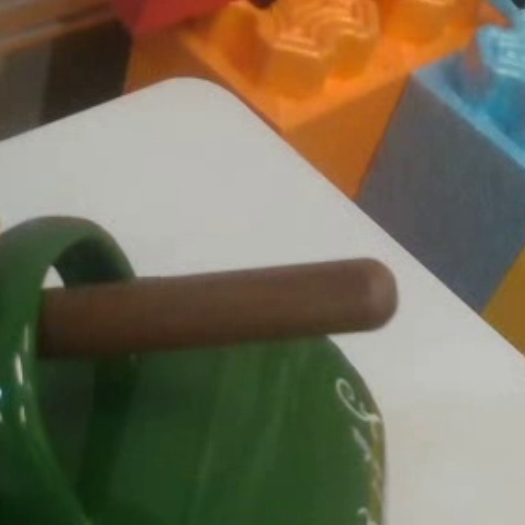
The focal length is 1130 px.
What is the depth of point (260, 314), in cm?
13.9
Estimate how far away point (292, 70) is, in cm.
82.1
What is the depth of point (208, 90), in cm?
64.3
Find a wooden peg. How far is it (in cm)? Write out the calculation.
Position in the image: (329, 297)
Opposite edges: (40, 325), (397, 292)
Span in pixels = √((397 - 40)² + (325 - 292)²) = 359 px
True span ≈ 4.7 cm
Distance = focal length · true span / span in pixels = 1130 · 4.7 / 359 = 14.8 cm
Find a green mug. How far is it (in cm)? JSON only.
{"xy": [148, 524], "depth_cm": 15.5}
